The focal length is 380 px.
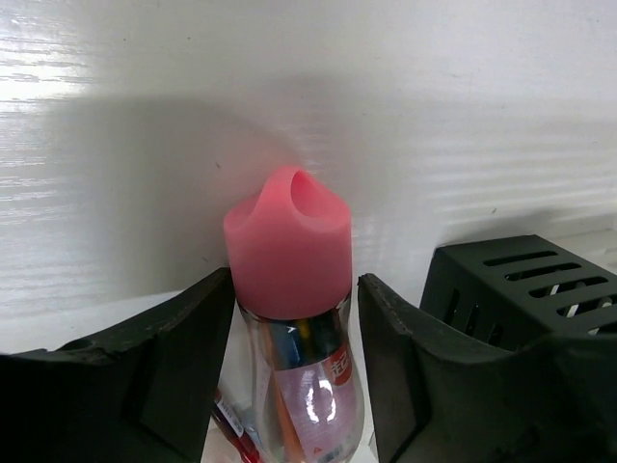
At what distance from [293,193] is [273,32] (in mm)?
50

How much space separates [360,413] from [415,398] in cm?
9.6

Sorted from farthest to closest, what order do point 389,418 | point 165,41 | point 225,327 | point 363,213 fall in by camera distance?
point 363,213 → point 225,327 → point 165,41 → point 389,418

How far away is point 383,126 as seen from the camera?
147 mm

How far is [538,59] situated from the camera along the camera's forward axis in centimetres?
16.1

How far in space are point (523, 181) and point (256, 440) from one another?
7.55 inches

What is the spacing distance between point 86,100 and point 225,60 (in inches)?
1.64

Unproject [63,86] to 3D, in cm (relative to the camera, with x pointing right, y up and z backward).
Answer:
(-6.7, 4.1, -10.3)

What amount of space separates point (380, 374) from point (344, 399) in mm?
51

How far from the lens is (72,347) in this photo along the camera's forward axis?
0.07 meters

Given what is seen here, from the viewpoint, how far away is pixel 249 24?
0.11m

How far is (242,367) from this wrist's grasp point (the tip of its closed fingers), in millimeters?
58

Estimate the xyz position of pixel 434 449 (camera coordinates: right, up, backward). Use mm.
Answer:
(21, -37, -64)

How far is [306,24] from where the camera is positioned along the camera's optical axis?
0.12 m

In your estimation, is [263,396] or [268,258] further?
[263,396]

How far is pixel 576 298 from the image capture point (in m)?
0.16

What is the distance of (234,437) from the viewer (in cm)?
18.9

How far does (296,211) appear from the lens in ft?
0.39

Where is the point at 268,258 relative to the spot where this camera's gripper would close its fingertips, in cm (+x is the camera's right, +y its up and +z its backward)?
(-0.7, 0.9, 3.0)

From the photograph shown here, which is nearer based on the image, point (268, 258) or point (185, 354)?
point (185, 354)

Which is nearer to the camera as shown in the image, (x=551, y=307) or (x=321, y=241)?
(x=321, y=241)

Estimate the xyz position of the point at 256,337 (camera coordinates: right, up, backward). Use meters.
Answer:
(-0.018, -0.037, -0.135)

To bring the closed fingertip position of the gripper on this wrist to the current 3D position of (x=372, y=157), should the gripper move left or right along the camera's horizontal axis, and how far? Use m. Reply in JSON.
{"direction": "right", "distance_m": 0.032}

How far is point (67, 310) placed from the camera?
0.13 meters

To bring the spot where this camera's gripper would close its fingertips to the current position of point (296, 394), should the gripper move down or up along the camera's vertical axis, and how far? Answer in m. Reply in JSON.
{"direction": "down", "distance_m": 0.040}

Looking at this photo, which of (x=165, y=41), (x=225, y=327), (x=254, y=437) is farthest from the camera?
(x=254, y=437)
